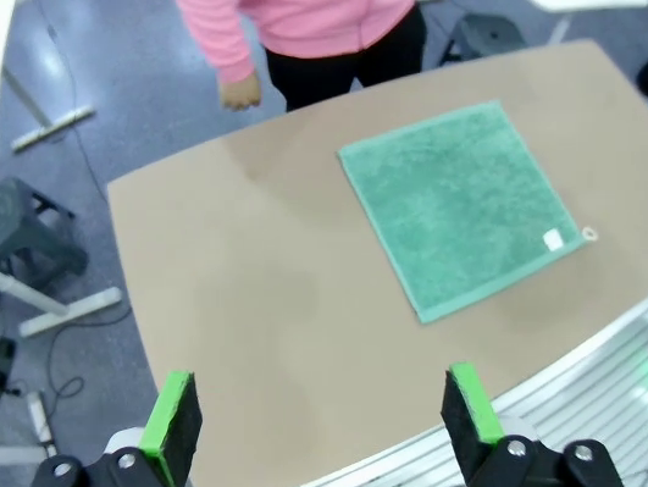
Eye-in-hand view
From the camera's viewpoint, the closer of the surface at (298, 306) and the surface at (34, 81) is the surface at (298, 306).
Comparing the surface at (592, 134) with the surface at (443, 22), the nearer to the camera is the surface at (592, 134).
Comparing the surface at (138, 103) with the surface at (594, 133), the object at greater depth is the surface at (138, 103).
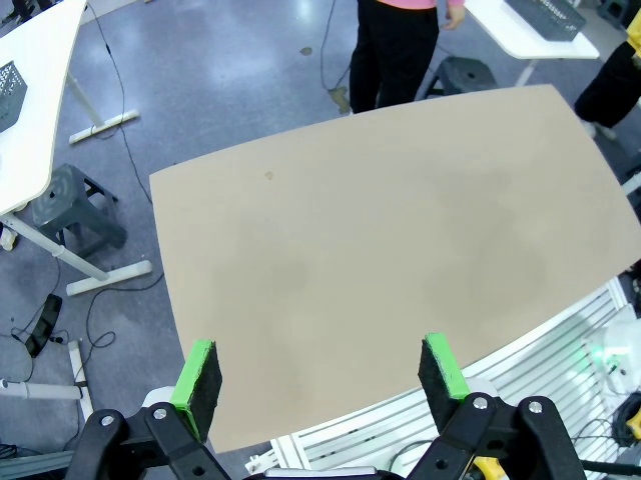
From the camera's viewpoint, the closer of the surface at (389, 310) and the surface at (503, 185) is the surface at (389, 310).
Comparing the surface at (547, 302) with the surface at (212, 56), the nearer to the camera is the surface at (547, 302).
